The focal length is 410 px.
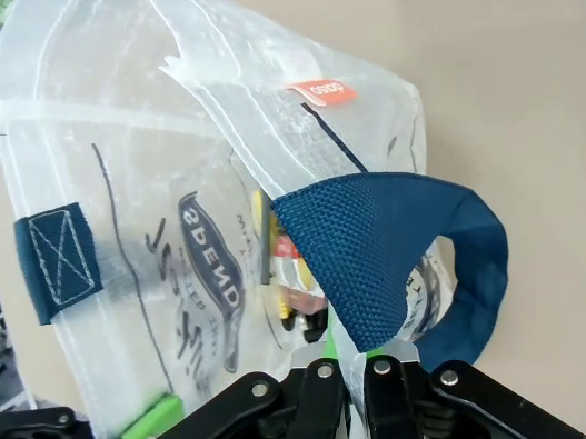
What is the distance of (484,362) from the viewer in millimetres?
370

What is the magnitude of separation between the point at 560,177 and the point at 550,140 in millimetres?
37

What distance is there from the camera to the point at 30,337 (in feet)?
1.94

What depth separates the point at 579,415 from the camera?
0.33 m

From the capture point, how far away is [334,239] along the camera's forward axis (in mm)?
110

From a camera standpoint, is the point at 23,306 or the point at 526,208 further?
the point at 23,306

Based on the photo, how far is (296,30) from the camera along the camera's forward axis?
40.5 cm

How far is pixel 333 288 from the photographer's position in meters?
0.11

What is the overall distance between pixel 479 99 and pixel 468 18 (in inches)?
3.37

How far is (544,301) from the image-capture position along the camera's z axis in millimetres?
346

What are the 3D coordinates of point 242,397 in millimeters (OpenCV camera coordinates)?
(-13, 44, 95)

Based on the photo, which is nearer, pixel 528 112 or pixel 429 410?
pixel 429 410

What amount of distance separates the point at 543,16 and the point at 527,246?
0.23 metres

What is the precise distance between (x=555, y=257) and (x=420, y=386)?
329 mm

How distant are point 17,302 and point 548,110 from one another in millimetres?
818

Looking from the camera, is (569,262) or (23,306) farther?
(23,306)

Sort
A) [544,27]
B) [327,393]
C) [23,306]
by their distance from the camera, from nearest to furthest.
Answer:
[327,393], [544,27], [23,306]

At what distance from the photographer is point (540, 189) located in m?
0.34

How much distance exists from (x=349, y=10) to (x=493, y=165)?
21.4 centimetres

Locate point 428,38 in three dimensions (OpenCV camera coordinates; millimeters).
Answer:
(133, -181, 361)

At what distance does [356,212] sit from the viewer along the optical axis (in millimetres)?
112

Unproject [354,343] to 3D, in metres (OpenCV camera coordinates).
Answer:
(0.017, 0.035, 0.109)

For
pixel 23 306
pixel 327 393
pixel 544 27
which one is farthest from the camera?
pixel 23 306
